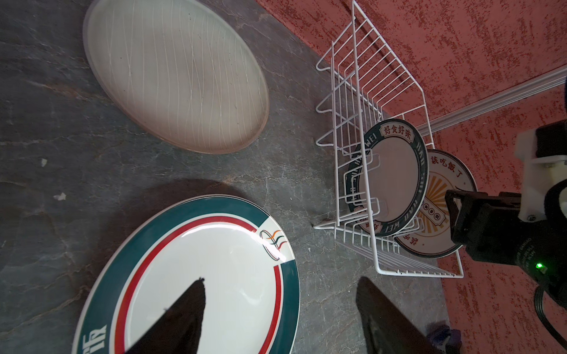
Input: For alignment with the plate at column 213, row 237, is a rightward move of the end effector required? Answer in JSON.
Output: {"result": false}
Input: what depth is the plate at column 213, row 237 at
(Unit: cm) Answer in JSON.
Output: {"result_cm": 21.9}
